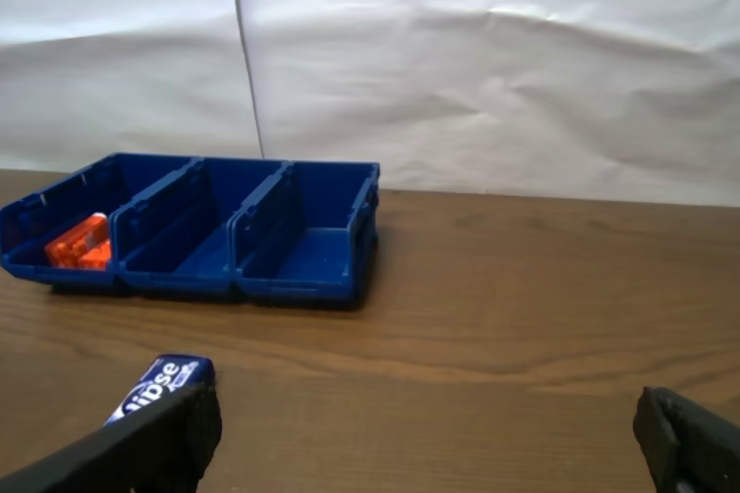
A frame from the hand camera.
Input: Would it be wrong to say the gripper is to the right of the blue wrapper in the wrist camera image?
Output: No.
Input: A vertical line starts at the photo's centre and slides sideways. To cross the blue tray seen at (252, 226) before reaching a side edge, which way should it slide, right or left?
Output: Left.
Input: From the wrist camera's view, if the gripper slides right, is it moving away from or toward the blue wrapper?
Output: Away from.
